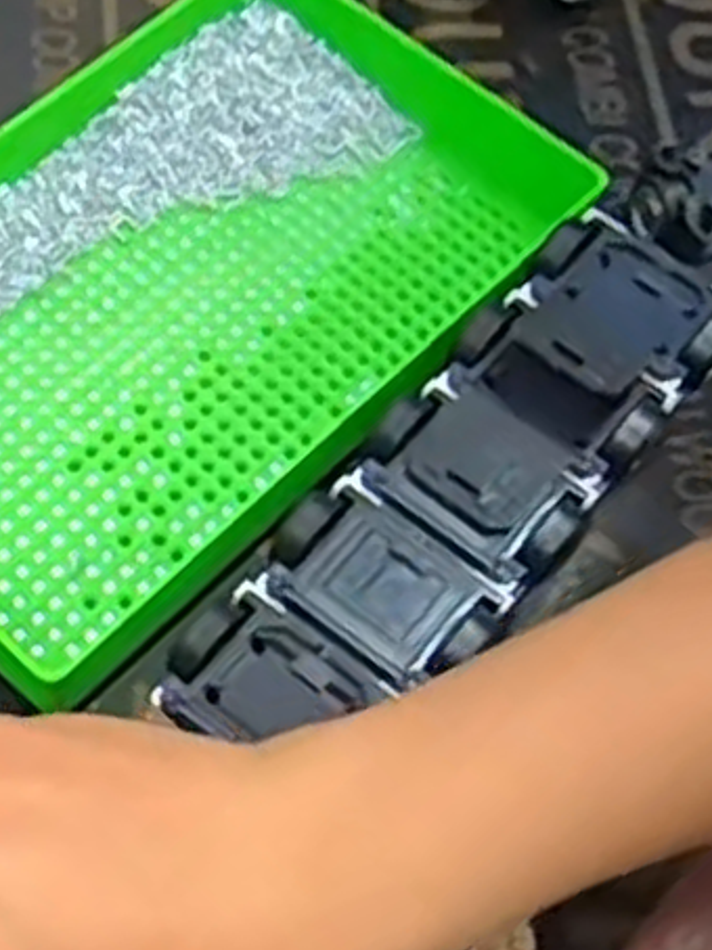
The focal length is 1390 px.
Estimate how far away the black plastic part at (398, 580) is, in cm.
37.9
